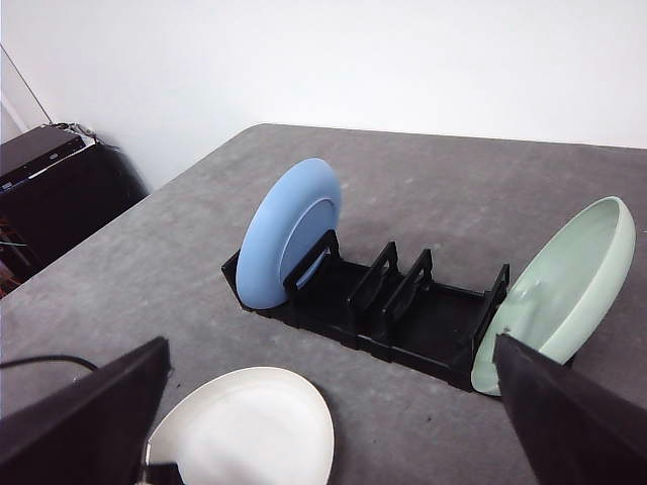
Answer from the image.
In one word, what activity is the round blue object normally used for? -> Eating
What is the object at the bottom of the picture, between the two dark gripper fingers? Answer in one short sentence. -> It is a white plate.
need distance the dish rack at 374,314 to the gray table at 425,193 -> 26.8 centimeters
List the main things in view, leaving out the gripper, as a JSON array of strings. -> ["blue plate", "light green plate", "white plate", "black dish rack", "gray table", "black box-shaped equipment", "white wall"]
